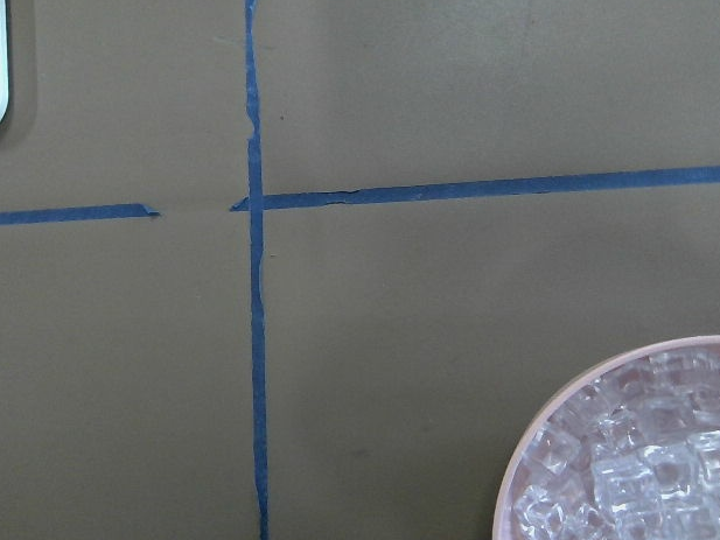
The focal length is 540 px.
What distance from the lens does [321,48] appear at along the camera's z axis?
0.369 metres

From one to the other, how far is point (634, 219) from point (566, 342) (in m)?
0.086

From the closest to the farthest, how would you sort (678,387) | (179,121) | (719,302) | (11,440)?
1. (678,387)
2. (719,302)
3. (179,121)
4. (11,440)

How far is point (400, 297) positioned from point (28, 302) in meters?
0.286

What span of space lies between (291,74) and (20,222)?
0.239 meters

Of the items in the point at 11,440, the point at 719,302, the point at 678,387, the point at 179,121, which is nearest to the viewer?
the point at 678,387

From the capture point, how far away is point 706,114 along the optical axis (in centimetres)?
32.2

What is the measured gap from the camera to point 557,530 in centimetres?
28.6

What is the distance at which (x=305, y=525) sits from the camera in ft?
1.215

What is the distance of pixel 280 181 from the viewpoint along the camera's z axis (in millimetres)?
375

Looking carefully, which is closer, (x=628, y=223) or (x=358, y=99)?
(x=628, y=223)

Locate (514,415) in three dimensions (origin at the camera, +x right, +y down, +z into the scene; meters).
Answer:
(0.098, 0.093, 0.343)

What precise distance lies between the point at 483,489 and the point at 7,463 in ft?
1.175

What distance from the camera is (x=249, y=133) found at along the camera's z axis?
0.379m

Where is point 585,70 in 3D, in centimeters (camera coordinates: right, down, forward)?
(14.1, -12.5, 33.6)

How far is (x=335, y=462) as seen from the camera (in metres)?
0.367

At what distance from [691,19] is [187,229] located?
35.4 cm

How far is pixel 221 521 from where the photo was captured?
15.05 inches

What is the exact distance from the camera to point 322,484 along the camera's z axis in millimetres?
368

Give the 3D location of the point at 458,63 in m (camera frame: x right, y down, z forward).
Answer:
(0.064, -0.135, 0.351)

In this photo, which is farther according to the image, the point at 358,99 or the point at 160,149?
the point at 160,149

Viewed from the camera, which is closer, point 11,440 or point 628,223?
point 628,223
